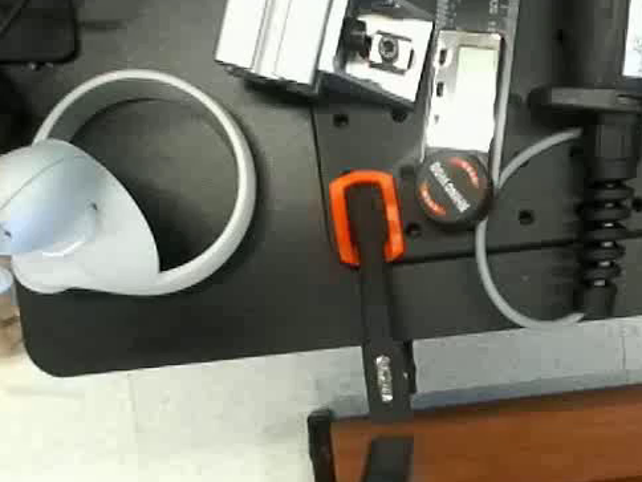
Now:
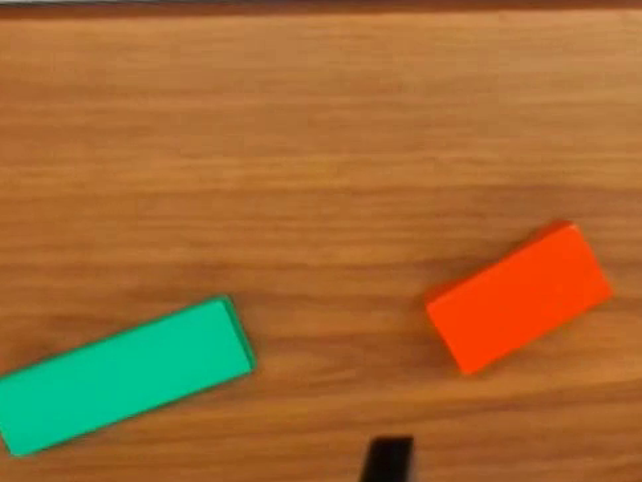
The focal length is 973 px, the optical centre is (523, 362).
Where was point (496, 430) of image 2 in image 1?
out of view
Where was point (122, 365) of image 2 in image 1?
out of view
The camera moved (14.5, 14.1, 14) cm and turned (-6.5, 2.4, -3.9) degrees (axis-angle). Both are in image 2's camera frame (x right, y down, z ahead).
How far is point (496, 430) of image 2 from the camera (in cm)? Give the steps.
Same point in image 1: out of view, so can't triangulate
Depth by eye ~ 38.9 cm
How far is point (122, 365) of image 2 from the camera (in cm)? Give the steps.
Same point in image 1: out of view, so can't triangulate
Depth by eye ~ 34.9 cm
